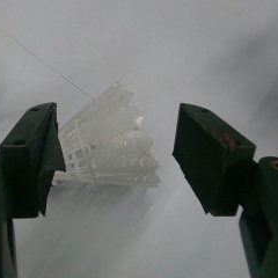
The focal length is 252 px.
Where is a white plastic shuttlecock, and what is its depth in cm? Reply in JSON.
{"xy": [110, 146], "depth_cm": 12.1}
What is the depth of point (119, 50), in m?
0.205
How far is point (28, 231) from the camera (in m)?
0.144
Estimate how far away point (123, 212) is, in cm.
15.7
